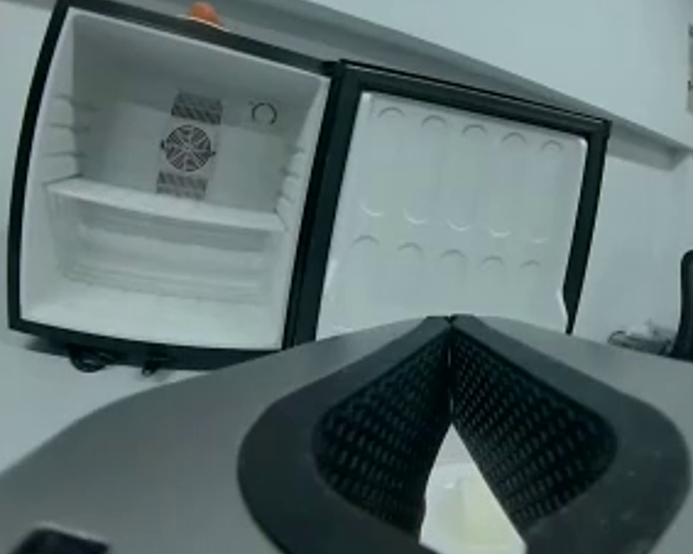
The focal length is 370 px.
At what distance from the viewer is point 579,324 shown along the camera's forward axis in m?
1.589

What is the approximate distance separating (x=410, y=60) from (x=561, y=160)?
711mm

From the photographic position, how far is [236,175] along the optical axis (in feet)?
2.274

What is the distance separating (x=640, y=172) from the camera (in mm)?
1418

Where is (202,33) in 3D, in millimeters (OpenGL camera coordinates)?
(-212, 302, -423)

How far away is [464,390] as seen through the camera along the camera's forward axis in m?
0.110

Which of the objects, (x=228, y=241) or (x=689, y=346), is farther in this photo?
(x=689, y=346)

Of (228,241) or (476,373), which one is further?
(228,241)

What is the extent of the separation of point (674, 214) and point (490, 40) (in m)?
1.657

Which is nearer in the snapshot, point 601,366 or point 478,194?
point 601,366

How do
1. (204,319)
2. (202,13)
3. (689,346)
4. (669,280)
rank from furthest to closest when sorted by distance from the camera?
(669,280)
(689,346)
(204,319)
(202,13)

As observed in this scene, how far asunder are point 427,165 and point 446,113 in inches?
3.00

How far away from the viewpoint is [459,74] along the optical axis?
99.7 centimetres

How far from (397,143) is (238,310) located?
0.402m

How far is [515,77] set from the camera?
976mm

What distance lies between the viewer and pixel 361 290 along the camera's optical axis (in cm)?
53.0

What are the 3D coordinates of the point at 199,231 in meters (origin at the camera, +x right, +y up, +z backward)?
(-0.278, 0.074, -0.714)

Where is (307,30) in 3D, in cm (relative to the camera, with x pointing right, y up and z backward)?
(-13.9, 64.2, -86.2)

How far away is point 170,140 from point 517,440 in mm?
712

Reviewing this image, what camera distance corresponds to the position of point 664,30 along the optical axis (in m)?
1.084

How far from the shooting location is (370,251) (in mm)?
513

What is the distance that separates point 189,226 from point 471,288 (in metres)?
0.515

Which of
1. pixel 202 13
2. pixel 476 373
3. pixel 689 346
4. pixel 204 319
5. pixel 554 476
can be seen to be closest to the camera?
pixel 554 476
